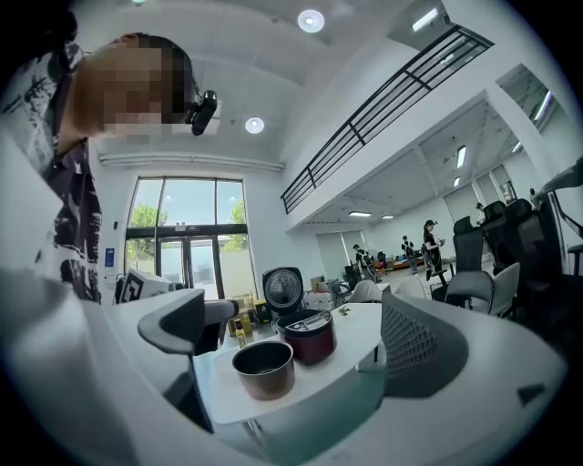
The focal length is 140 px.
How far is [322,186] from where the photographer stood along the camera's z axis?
119.90 inches

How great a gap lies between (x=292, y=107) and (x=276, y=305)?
507.0cm

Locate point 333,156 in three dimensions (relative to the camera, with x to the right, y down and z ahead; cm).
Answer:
(100.9, -168.9, 285.7)

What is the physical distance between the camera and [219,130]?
3.723 metres

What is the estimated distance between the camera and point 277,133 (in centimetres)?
440.8

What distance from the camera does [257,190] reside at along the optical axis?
14.986ft

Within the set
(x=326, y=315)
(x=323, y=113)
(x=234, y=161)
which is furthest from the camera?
(x=234, y=161)

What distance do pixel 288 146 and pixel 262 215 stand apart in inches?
97.51

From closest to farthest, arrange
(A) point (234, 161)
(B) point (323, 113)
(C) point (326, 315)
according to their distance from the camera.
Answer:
(C) point (326, 315) < (B) point (323, 113) < (A) point (234, 161)

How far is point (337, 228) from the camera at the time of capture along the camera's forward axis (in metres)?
5.916

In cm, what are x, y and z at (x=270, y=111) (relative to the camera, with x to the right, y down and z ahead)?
(-62.9, -377.1, 356.6)

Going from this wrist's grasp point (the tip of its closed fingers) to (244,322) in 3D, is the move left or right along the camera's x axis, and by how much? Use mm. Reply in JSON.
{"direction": "left", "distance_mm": 980}

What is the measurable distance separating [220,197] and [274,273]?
13.702 ft

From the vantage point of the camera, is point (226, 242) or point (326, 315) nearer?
point (326, 315)

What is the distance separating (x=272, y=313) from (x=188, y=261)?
2.608 m

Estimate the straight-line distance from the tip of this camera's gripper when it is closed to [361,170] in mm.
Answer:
2689

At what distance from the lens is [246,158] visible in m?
4.223

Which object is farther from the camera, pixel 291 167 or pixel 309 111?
pixel 291 167

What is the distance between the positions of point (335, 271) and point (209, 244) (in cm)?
447.8

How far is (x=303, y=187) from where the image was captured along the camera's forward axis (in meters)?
3.928

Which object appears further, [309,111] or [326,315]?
[309,111]

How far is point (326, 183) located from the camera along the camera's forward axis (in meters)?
2.928

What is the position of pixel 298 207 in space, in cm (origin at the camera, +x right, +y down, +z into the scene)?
(24.3, -64.8, 390.5)

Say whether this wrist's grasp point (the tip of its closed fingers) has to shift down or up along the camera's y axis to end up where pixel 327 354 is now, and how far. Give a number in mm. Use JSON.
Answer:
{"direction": "down", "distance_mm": 461}

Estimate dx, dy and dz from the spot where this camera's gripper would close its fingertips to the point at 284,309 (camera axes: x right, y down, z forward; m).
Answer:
(-0.025, 0.436, 0.658)

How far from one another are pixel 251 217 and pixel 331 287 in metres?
3.228

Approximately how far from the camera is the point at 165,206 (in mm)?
3178
